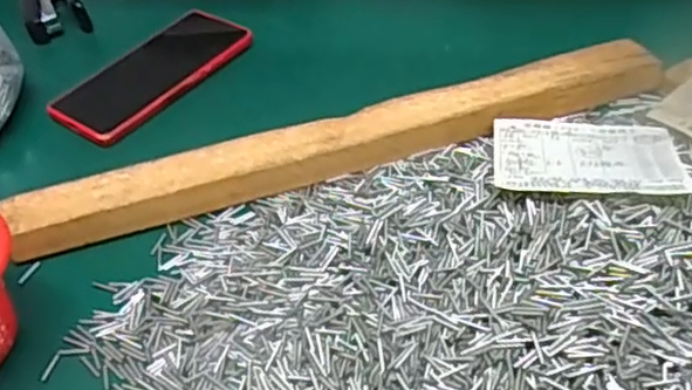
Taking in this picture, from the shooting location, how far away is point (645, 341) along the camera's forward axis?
1.213 ft

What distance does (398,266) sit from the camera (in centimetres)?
41.6

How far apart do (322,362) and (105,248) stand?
0.561 feet

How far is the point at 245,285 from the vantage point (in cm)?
42.2

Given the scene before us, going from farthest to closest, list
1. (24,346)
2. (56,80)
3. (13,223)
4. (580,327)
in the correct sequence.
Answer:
(56,80), (13,223), (24,346), (580,327)

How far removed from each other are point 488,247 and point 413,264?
0.045 meters

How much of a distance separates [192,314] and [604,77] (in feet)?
1.039

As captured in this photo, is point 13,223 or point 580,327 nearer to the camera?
point 580,327

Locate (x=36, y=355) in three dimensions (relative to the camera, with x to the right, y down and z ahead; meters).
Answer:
(-0.173, 0.090, 0.406)

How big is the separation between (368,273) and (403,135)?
0.113 m

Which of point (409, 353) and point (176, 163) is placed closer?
point (409, 353)

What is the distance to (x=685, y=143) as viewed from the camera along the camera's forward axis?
478mm

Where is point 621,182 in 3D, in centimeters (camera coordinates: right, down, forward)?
(15.7, -0.7, 42.1)

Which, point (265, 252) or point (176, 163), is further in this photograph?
point (176, 163)

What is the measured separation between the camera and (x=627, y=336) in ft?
1.201

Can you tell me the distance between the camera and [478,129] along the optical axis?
49.2cm

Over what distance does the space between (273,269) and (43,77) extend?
33.0cm

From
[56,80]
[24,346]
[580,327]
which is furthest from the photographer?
[56,80]

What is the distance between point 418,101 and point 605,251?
16.6cm

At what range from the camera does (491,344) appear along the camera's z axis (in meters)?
0.376

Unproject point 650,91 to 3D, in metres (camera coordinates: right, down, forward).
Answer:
(0.216, -0.073, 0.524)

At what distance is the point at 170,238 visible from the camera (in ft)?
1.523

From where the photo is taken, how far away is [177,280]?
0.435 metres
